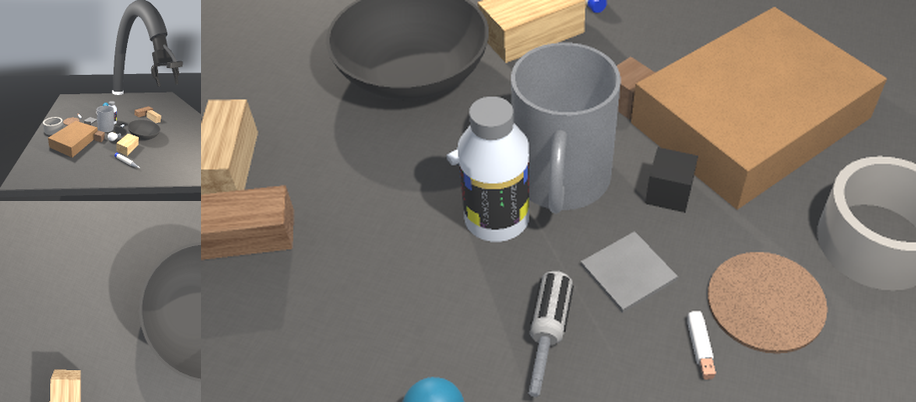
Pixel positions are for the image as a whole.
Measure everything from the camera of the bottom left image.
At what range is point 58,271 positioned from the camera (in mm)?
294

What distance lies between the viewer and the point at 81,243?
296 millimetres

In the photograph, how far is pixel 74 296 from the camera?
11.62 inches

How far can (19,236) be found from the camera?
0.952 ft

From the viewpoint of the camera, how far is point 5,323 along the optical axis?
0.945 ft

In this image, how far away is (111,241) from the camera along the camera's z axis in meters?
0.30

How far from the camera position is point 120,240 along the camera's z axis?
30.0 centimetres
